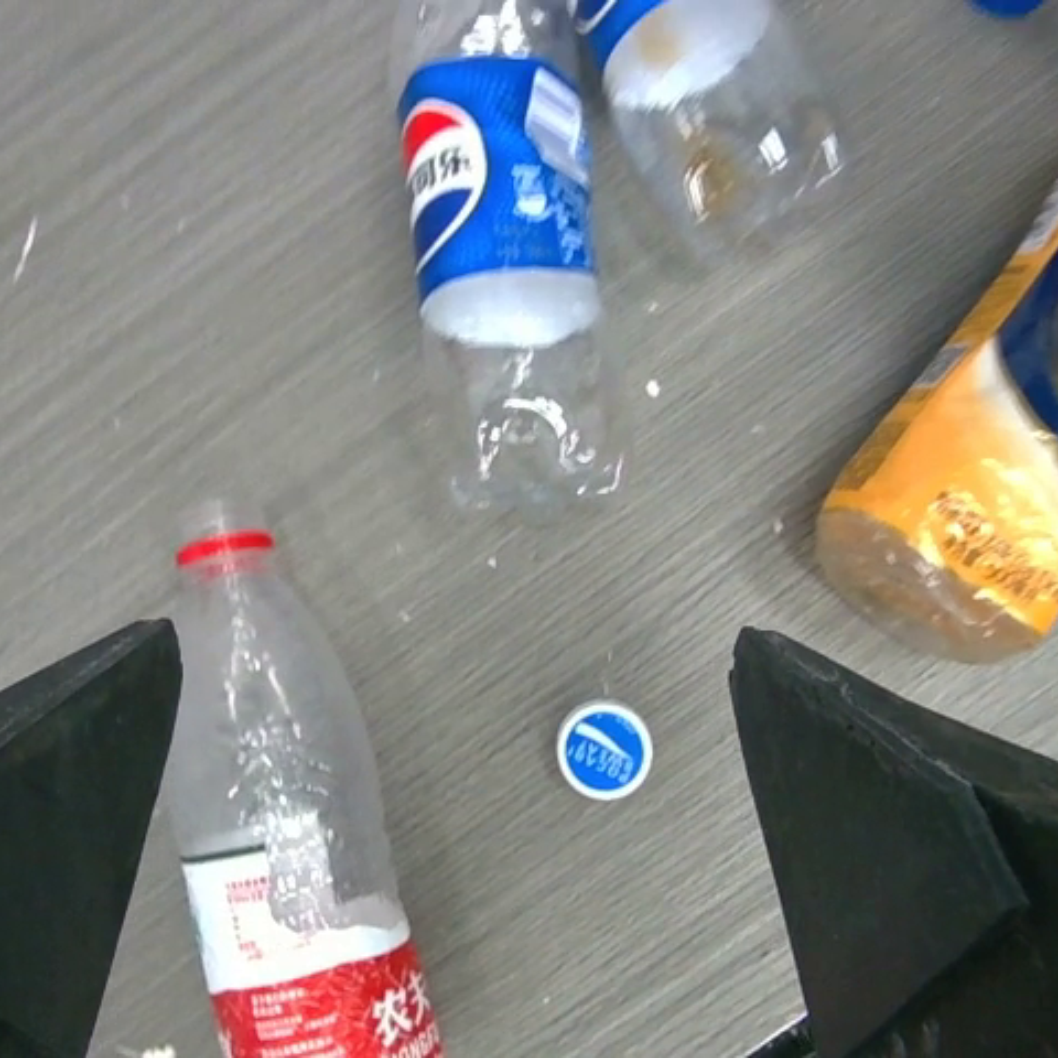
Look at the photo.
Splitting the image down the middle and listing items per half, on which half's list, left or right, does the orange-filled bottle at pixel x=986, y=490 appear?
right
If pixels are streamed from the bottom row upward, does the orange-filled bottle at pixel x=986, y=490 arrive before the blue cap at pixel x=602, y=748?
no
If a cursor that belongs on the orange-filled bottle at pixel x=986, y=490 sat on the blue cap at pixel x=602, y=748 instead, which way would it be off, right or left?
left
